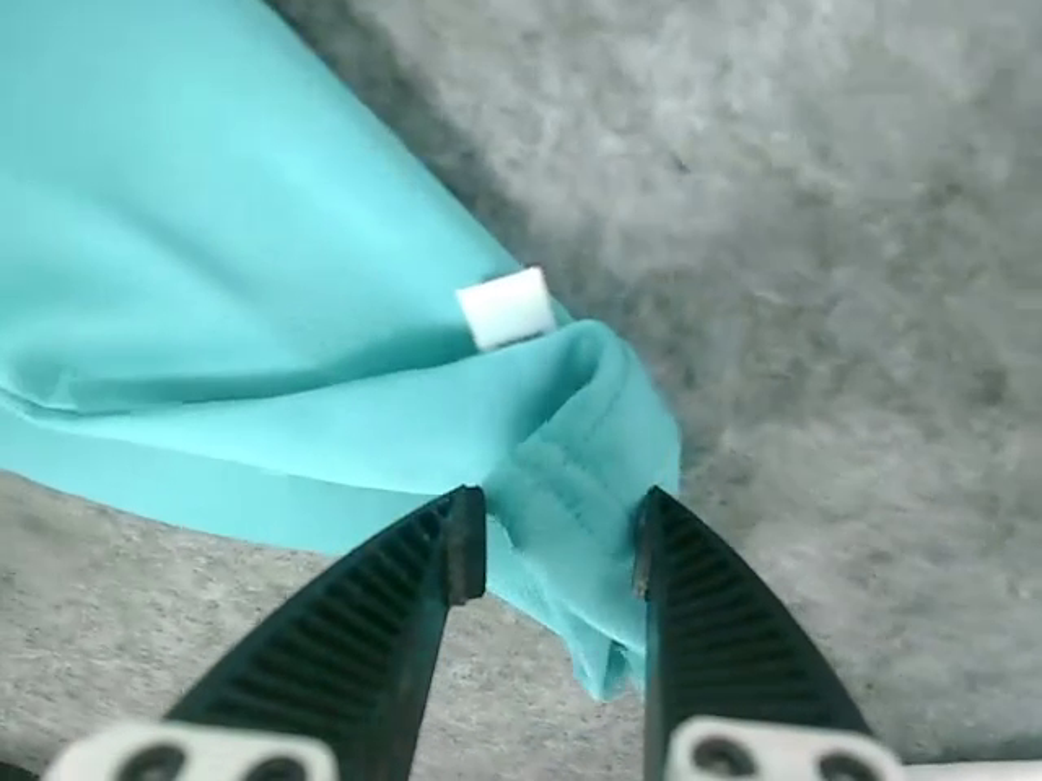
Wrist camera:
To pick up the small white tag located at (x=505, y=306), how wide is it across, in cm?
1.5cm
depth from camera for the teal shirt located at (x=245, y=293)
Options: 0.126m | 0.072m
0.126m
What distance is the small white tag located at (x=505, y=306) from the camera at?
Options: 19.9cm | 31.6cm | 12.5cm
12.5cm
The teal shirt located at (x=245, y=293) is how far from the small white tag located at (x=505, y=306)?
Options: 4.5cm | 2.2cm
4.5cm
